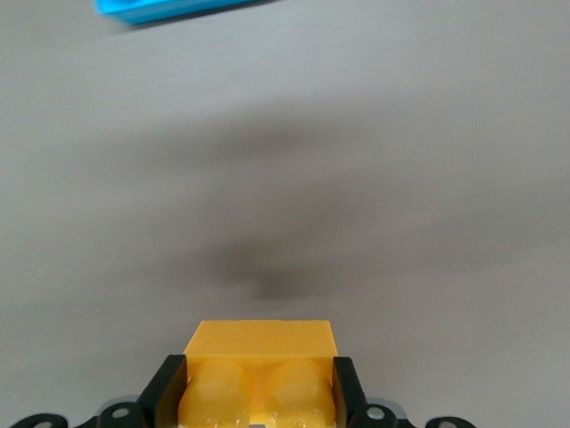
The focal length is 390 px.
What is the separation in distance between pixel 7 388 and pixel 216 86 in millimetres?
297

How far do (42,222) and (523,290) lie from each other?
363 millimetres

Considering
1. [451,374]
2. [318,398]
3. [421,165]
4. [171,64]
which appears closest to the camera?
[318,398]

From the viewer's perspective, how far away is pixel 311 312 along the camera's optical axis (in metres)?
0.301

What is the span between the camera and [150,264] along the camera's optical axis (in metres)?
0.280

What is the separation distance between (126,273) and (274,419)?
18.4 cm

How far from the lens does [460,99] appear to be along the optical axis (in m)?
0.254

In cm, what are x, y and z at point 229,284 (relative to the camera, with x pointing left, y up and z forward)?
(4.1, -5.3, 28.9)

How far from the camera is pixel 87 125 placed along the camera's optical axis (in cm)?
24.8

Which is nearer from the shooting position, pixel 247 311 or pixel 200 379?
pixel 200 379

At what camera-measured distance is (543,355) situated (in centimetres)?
32.6

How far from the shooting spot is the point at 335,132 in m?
0.257

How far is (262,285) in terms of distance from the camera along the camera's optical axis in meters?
0.291

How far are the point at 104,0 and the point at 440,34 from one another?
0.190 meters

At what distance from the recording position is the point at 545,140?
26.6cm

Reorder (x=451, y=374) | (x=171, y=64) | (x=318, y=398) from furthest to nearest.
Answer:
(x=451, y=374) → (x=171, y=64) → (x=318, y=398)

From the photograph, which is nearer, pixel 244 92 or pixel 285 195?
pixel 244 92

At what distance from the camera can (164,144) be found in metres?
0.254

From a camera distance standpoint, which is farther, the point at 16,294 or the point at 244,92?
the point at 16,294

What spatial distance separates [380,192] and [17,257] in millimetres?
262

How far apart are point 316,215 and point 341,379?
0.153 metres

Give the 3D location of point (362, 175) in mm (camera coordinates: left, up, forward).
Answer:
(-53, 26, 268)

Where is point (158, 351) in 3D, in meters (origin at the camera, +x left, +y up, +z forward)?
(0.101, -0.110, 0.304)
